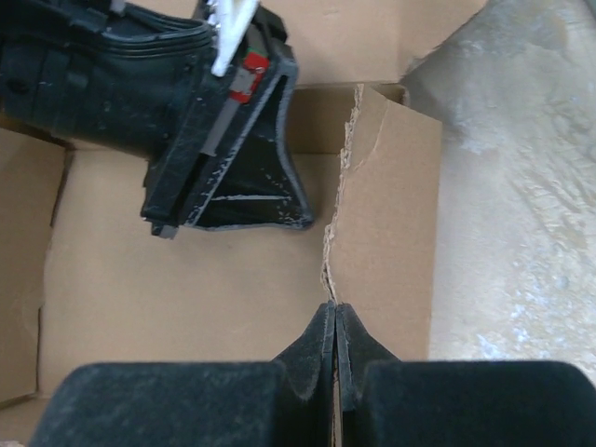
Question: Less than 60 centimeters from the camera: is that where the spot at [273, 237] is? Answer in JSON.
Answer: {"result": true}

